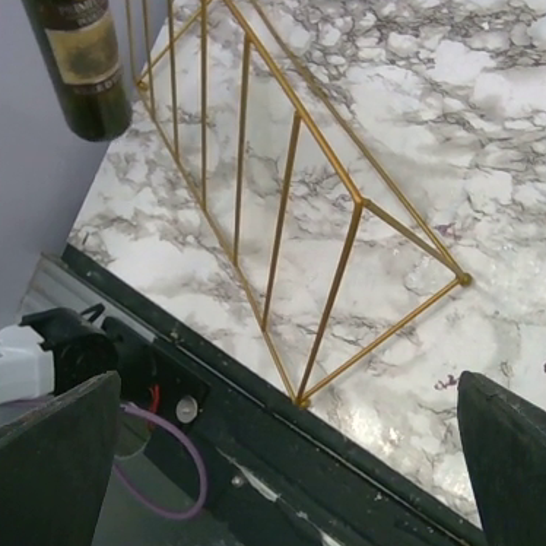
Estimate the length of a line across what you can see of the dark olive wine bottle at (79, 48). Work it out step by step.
Actual size: about 6.5 cm
Edges: (44, 58), (115, 40)
Size in the image = sqrt((115 - 44)^2 + (58 - 40)^2) = 73 px
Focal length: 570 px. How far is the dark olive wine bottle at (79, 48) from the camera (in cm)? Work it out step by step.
Distance from the camera = focal length * actual size / size in the image = 570 * 6.5 / 73 = 50.8 cm
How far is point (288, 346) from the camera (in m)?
0.581
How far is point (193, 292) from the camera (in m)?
0.665
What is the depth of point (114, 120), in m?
0.581
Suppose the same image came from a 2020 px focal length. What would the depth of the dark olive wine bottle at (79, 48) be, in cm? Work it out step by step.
Distance from the camera = focal length * actual size / size in the image = 2020 * 6.5 / 73 = 179.9 cm
